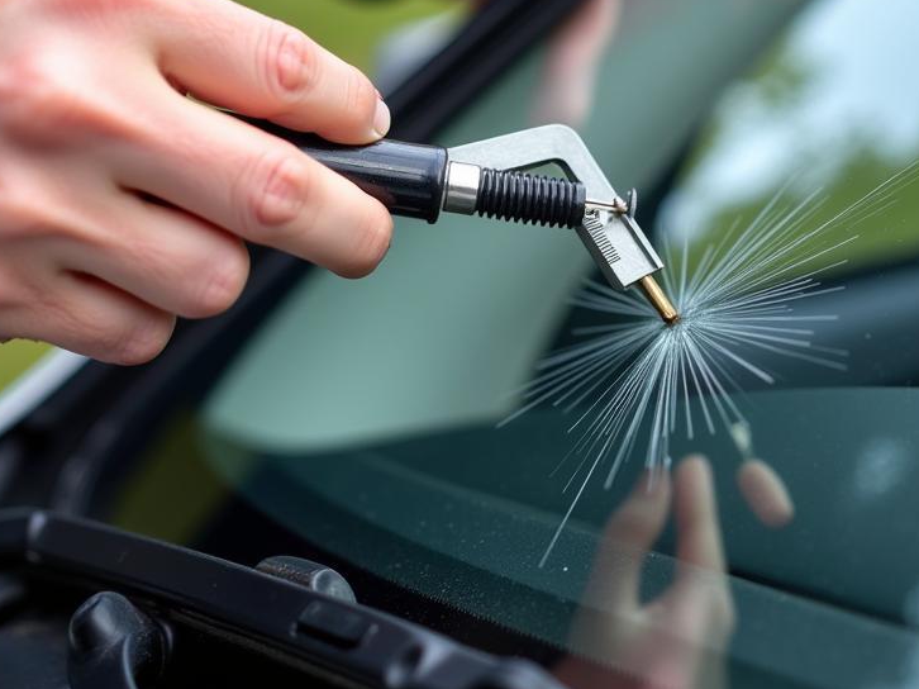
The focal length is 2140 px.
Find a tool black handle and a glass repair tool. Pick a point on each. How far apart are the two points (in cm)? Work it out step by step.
Tool black handle: pixel (382, 169), depth ≈ 60.2 cm
Glass repair tool: pixel (506, 193), depth ≈ 60.2 cm
Gap across the image ≈ 3.6 cm
Depth gap = 60.2 - 60.2 = 0.0 cm
Distance = √(gap across the image² + depth gap²) = √(3.6² + 0.0²) = 3.6 cm
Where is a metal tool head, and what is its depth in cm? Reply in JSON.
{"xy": [600, 196], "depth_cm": 63.8}
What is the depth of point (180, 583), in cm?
58.3
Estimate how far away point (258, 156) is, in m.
0.571
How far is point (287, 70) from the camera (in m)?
0.576
